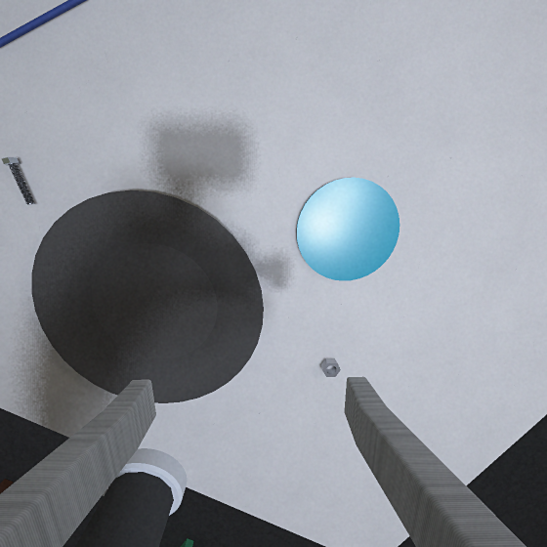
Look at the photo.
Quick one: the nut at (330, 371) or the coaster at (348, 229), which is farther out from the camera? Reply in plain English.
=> The nut is the more distant one.
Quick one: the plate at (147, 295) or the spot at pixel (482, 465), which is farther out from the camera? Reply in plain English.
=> The spot at pixel (482, 465) is the more distant one.
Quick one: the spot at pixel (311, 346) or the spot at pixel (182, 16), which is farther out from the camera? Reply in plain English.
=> The spot at pixel (311, 346) is the more distant one.
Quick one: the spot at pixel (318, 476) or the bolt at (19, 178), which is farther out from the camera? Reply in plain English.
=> The spot at pixel (318, 476) is the more distant one.
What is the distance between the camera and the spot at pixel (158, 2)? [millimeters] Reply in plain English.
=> Roughly 184 mm from the viewpoint.
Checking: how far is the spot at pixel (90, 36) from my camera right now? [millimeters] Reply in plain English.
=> Roughly 189 mm.
